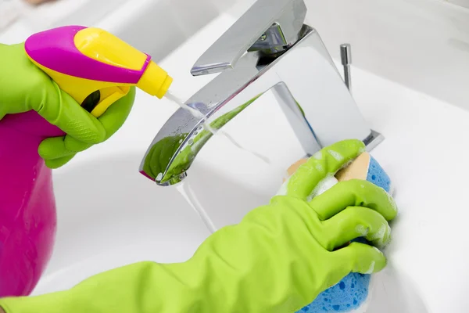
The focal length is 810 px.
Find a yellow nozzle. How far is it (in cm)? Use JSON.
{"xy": [155, 80], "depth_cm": 61.1}
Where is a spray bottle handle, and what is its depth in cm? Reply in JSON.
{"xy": [94, 65], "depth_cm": 59.3}
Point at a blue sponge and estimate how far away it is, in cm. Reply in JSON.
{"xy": [353, 281], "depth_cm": 63.0}
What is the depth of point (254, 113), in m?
0.831
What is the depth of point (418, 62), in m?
0.749
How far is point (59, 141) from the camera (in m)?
0.657
